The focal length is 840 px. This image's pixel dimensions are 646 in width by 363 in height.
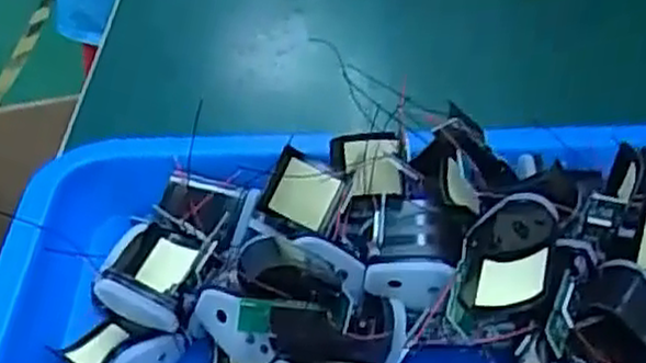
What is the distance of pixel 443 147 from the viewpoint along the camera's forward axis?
0.34 meters

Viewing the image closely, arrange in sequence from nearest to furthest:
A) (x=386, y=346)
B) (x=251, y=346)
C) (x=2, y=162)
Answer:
(x=386, y=346) < (x=251, y=346) < (x=2, y=162)

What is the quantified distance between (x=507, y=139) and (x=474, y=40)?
459mm

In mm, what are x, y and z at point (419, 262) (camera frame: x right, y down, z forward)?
(35, 30, 309)

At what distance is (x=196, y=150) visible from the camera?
1.264ft

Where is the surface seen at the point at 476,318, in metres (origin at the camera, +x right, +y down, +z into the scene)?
(0.054, 0.049, 0.300)

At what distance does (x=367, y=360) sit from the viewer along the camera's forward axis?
27.8cm

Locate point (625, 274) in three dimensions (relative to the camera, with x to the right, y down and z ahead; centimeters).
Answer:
(10.9, 3.4, 30.8)

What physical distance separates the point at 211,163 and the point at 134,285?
8.6 centimetres

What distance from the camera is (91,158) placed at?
0.38 m

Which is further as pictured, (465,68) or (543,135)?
(465,68)

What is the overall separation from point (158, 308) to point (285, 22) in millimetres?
458

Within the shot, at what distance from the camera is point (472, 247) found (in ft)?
1.03

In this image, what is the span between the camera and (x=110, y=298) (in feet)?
1.05

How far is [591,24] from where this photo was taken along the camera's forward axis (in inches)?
32.38

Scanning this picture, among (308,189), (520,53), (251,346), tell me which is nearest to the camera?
(251,346)

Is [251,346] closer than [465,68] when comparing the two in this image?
Yes

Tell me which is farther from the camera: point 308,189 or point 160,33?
point 160,33

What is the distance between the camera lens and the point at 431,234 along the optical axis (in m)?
0.32

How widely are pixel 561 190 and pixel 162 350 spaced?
0.16 m

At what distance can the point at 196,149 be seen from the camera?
1.265 ft

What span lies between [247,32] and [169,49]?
0.282ft

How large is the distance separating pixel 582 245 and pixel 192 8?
50.1 cm
